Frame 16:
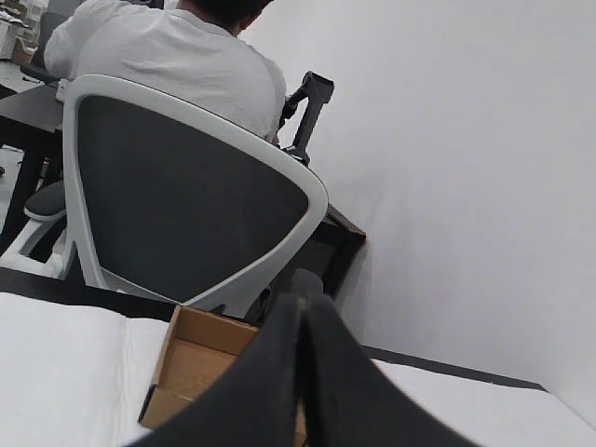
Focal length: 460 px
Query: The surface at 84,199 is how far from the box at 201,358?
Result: Around 47.5 cm.
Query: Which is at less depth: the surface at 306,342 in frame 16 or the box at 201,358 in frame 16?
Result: The surface at 306,342 in frame 16.
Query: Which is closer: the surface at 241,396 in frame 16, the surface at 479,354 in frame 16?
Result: The surface at 241,396 in frame 16.
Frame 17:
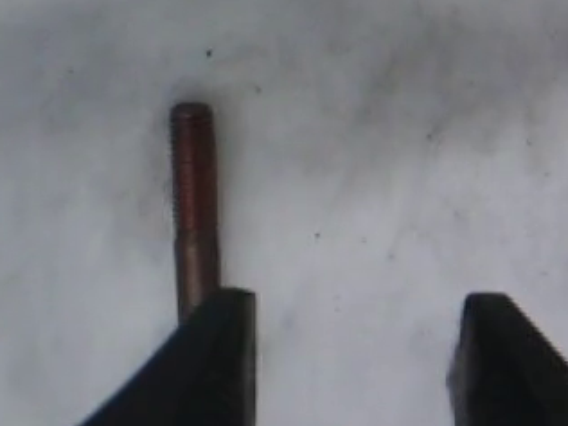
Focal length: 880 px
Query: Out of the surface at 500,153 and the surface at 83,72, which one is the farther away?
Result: The surface at 500,153.
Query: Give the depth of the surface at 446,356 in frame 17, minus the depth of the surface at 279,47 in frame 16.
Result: -292.0 cm.
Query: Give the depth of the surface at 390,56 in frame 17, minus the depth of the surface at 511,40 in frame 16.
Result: -103.3 cm.
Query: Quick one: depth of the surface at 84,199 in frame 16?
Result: Around 85.9 cm.
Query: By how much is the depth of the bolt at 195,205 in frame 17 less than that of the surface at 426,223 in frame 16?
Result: 116.2 cm.
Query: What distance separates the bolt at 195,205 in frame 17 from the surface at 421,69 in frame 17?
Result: Around 6.1 cm.
